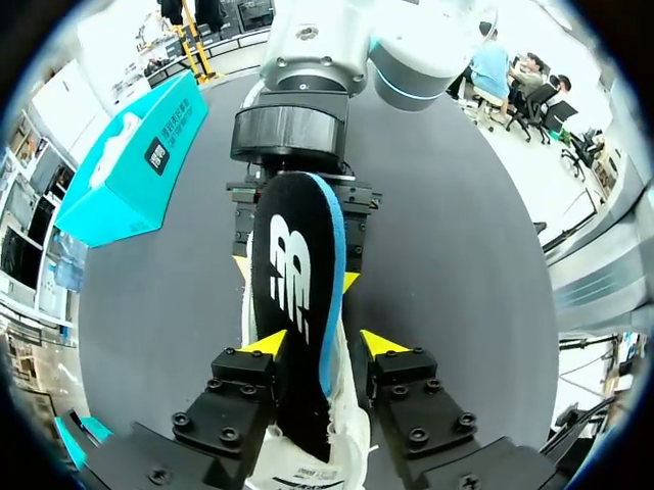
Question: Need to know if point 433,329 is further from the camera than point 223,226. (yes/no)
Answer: No

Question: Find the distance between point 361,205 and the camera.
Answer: Approximately 16 centimetres

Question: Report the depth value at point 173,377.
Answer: Approximately 20 centimetres

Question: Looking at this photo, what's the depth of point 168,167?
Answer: Approximately 29 centimetres

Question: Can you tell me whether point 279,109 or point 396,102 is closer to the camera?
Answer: Point 279,109

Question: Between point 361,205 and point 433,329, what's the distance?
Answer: Approximately 17 centimetres

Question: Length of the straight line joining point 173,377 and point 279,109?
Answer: Approximately 32 centimetres

